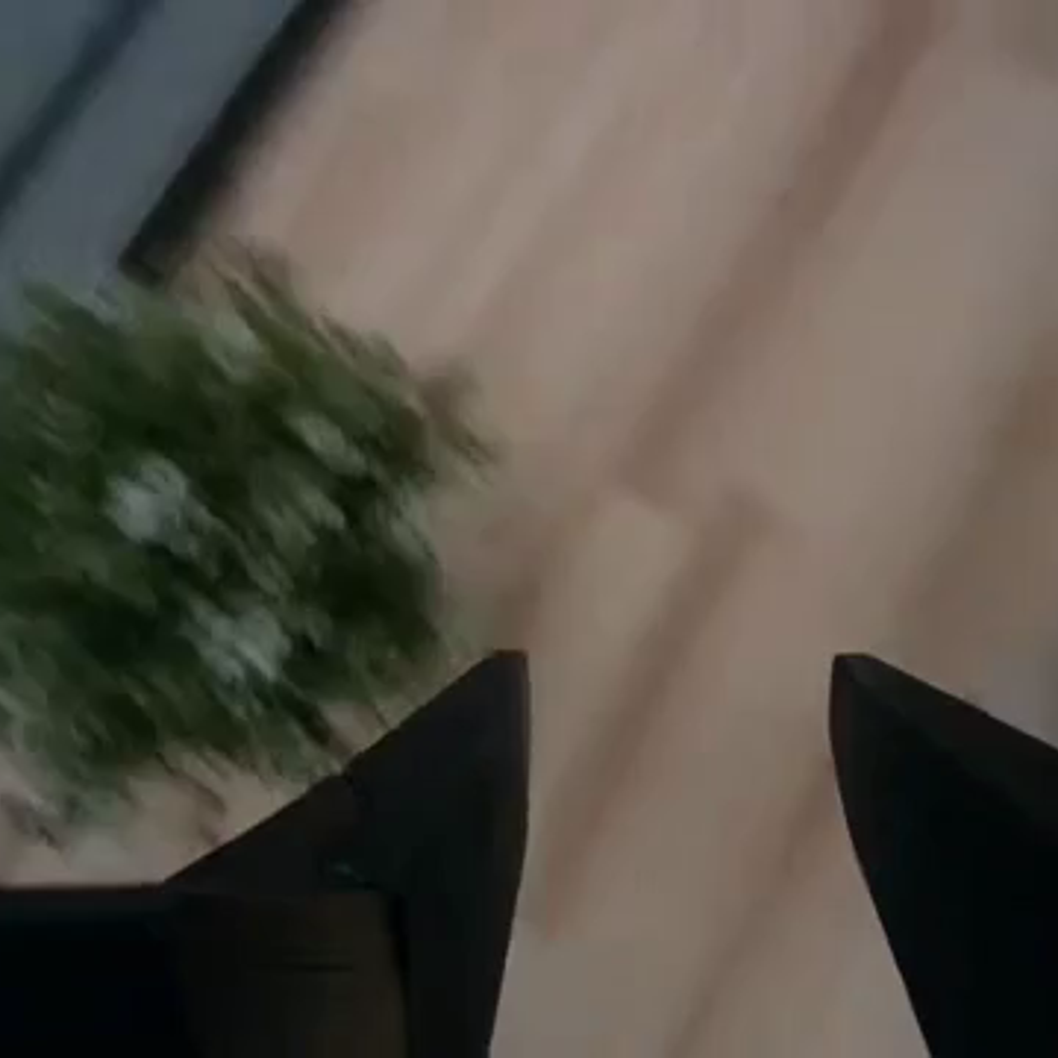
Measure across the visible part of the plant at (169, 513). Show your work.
Actual span ≈ 13.3 cm
Endpoints: (133, 285), (208, 759)
Span in the image = sqrt((208 - 133)^2 + (759 - 285)^2) = 480 px
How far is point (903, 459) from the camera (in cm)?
41.2
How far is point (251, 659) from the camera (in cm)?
24.1
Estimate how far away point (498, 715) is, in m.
0.09
